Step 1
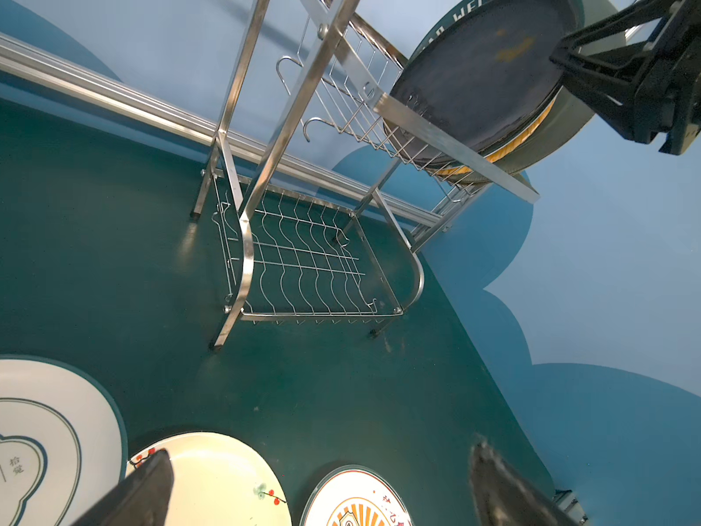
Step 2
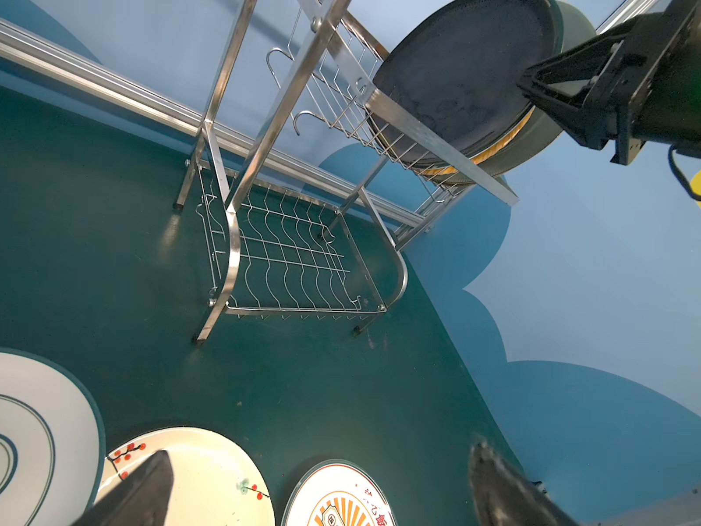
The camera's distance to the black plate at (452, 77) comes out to 0.380 m.
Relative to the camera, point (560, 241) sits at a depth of 0.747 m.
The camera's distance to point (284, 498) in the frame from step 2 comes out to 0.315 m.
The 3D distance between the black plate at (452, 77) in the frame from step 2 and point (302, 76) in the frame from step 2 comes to 0.226 m.
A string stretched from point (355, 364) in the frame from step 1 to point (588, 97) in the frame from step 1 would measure 0.402 m.
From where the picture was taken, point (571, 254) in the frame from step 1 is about 0.731 m away.
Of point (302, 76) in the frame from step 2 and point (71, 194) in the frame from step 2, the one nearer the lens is point (302, 76) in the frame from step 2.
